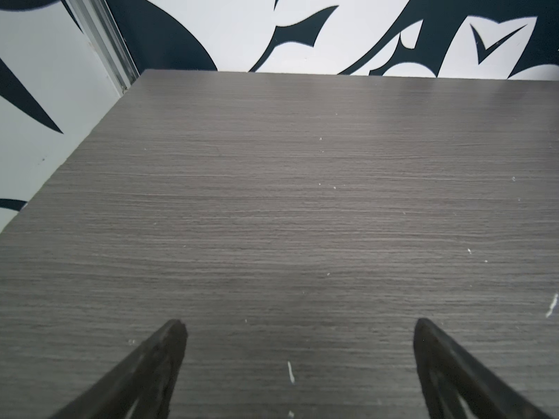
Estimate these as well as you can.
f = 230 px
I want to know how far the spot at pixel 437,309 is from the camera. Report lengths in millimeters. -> Approximately 156 mm.
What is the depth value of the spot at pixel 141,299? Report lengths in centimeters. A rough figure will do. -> Estimated at 17 cm.
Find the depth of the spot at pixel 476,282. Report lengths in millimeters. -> That's 165 mm.
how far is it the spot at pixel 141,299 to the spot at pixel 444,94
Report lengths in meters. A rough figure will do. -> Roughly 0.43 m.
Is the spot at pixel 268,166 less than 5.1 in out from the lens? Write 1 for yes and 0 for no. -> 0
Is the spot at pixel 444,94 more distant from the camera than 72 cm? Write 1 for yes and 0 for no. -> 0
